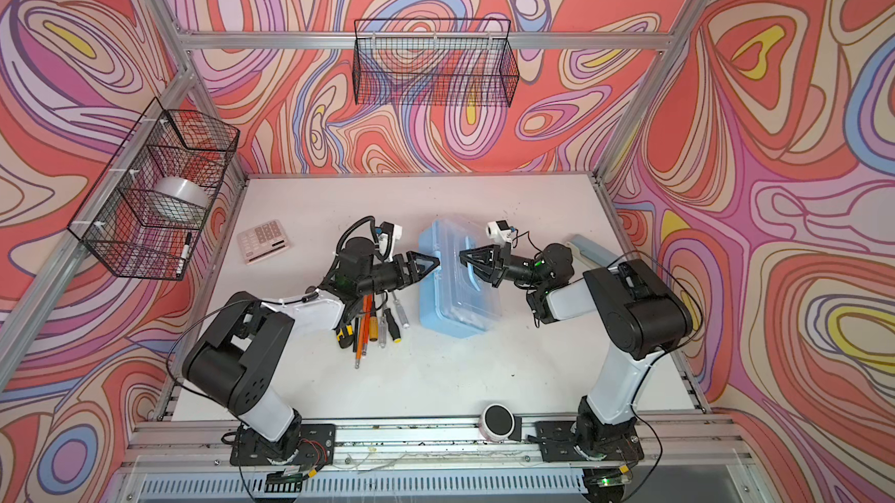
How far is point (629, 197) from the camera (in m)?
1.140
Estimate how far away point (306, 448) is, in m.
0.735
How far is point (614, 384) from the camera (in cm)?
59.5
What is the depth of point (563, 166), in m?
1.276
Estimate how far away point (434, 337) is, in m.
0.894
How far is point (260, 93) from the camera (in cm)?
104.7
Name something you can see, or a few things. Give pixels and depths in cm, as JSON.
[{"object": "round black white knob", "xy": [497, 422], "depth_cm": 72.8}, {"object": "white tape roll", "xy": [183, 202], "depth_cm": 71.3}]
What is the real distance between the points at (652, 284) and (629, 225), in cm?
66.9
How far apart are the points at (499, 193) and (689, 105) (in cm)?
52.1
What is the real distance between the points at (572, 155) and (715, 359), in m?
0.674
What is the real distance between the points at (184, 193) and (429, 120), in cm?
68.2
